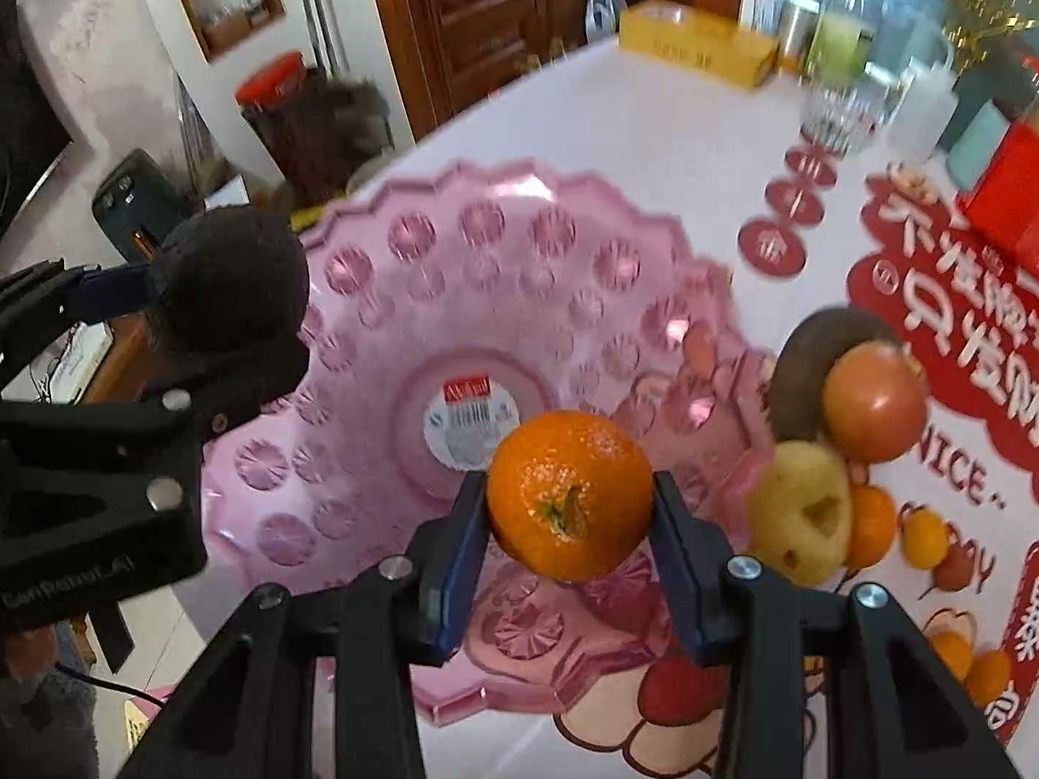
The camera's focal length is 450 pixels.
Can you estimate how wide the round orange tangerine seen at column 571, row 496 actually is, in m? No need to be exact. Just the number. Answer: 0.04
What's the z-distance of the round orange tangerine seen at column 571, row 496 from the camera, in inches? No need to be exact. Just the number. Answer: 4
